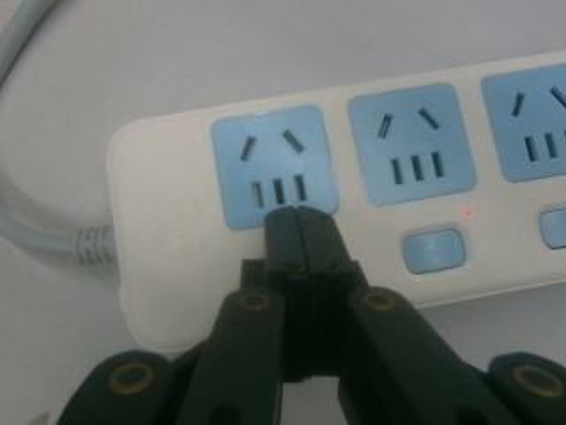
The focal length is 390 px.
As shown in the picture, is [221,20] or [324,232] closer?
[324,232]

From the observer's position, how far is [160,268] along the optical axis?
110 mm

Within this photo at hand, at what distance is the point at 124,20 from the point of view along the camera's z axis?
0.146 meters

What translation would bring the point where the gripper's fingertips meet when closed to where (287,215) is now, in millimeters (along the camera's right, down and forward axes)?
(-1, -6, -6)

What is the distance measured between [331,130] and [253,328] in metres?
0.072

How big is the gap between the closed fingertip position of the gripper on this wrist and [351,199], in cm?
2.1

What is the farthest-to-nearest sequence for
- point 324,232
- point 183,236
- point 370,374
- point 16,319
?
point 16,319 → point 183,236 → point 324,232 → point 370,374

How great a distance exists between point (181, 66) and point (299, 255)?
0.337ft

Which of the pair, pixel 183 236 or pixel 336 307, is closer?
pixel 336 307

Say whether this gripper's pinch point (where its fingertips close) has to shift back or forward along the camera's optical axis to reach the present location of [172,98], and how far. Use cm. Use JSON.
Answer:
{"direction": "forward", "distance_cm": 3.2}

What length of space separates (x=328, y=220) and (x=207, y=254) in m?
0.037

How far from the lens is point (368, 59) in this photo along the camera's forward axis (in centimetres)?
15.2

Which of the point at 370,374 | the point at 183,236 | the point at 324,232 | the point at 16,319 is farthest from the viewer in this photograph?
the point at 16,319

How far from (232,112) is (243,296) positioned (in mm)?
64

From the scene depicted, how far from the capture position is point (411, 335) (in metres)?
0.063

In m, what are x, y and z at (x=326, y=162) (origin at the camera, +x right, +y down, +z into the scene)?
(0.013, -0.015, 0.116)

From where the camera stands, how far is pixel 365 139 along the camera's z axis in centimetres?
11.8

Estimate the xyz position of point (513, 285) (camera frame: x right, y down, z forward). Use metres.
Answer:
(0.068, 0.022, 0.116)

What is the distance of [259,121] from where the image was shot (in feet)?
0.381

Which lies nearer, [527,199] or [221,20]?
[527,199]

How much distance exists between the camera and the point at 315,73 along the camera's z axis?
0.150 metres

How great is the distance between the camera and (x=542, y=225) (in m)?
0.118

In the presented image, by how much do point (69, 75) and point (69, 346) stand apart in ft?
0.332

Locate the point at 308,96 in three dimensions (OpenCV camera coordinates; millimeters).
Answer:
(8, -36, 119)

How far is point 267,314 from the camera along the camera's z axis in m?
0.068

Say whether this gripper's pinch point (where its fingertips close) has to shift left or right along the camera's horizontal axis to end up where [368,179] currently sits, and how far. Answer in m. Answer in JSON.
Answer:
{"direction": "right", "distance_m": 0.023}

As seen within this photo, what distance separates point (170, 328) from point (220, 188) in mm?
43
